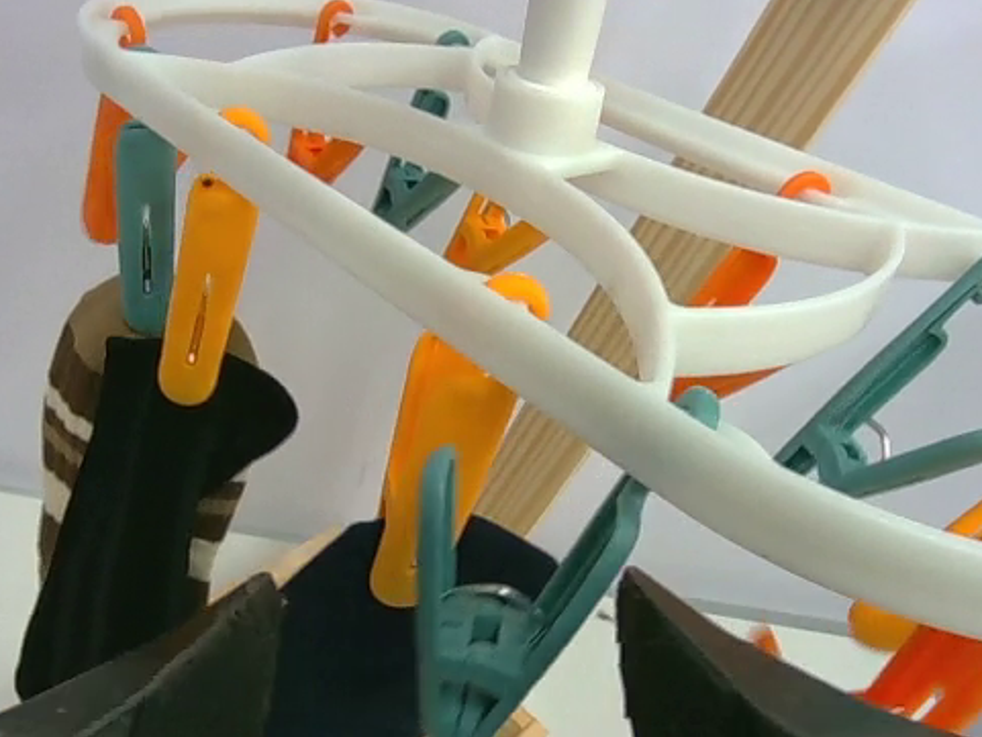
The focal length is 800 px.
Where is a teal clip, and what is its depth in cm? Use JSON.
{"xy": [899, 366], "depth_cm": 17.3}
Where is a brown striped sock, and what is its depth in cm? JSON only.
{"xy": [96, 319], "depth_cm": 22.9}
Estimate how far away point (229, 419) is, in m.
0.237
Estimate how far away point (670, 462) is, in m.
0.107
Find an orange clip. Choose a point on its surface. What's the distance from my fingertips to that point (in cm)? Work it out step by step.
Where the fingertips would meet: at (441, 586), depth ~ 14.9 cm
Orange clip: at (219, 227), depth ~ 18.8 cm
Ahead = object depth - fingertip depth = 18.8 - 14.9 = 3.9 cm
Right of the fingertips ~ -5.3 cm
Down from the fingertips ~ -8.0 cm
Total distance = sqrt(ahead**2 + right**2 + down**2) = sqrt(3.9**2 + (-5.3)**2 + (-8.0)**2) = 10.4 cm
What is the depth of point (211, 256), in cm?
19.3
